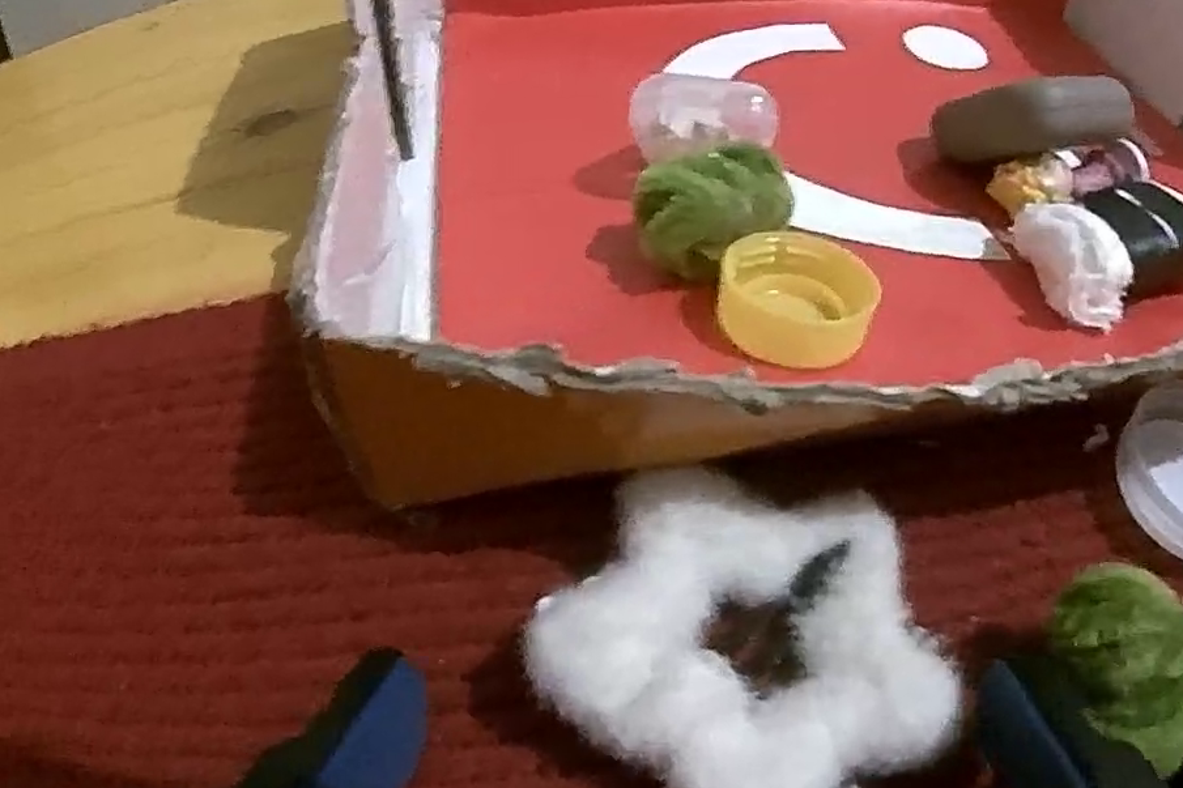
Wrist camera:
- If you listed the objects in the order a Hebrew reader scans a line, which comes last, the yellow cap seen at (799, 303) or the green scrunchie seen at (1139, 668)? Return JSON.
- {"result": "the yellow cap"}
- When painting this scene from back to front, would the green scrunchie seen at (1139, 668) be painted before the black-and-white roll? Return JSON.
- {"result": "no"}
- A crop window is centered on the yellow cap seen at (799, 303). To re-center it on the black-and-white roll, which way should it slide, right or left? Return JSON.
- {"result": "right"}
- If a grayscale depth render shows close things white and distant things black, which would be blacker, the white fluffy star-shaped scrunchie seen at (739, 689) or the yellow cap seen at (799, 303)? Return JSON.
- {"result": "the yellow cap"}
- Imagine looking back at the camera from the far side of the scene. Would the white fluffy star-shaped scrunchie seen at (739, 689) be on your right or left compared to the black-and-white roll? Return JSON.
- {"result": "right"}
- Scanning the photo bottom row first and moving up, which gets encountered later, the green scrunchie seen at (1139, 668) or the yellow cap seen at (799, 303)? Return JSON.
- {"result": "the yellow cap"}
